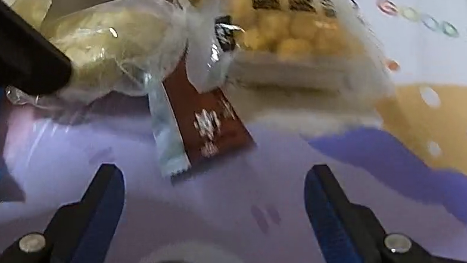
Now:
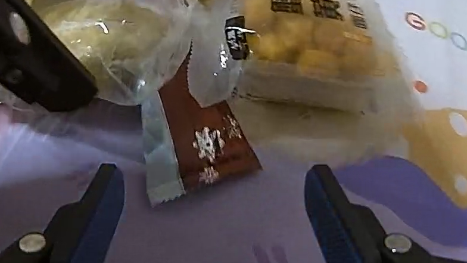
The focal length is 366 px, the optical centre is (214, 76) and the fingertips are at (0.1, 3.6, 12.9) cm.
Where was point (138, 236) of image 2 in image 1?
[153, 203]
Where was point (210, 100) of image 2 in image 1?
[206, 87]
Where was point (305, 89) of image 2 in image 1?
[288, 73]
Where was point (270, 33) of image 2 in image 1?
[253, 28]
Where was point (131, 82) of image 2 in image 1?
[140, 76]
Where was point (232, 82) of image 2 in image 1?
[223, 71]
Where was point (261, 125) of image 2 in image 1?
[251, 106]
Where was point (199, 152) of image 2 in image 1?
[199, 131]
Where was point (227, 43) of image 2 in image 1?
[217, 39]
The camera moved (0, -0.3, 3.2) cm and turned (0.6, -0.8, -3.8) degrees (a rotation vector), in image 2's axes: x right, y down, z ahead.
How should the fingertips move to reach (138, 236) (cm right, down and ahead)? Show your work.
Same point in image 1: (153, 203)
Lens distortion: too large to triangulate
Estimated depth ≈ 14.3 cm
Right of the camera ≈ -3.2 cm
Down from the camera ≈ 6.8 cm
From the fingertips = (right, down, depth) − fingertips = (-3.2, 6.8, 14.3) − (0.1, 3.6, 12.9) = (-3.3, 3.2, 1.4) cm
If I closed now, would that point be between the fingertips? no
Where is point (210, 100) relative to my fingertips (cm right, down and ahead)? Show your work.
Same point in image 1: (206, 87)
Lens distortion: too large to triangulate
Estimated depth ≈ 16.0 cm
Right of the camera = (x − centre x) × depth / focal length = (210 − 214) × 16.0 / 366 = -0.2 cm
Down from the camera = (y − centre y) × depth / focal length = (100 − 76) × 16.0 / 366 = 1.0 cm
From the fingertips = (right, down, depth) − fingertips = (-0.2, 1.0, 16.0) − (0.1, 3.6, 12.9) = (-0.3, -2.6, 3.1) cm
If I closed now, would that point be between the fingertips? no
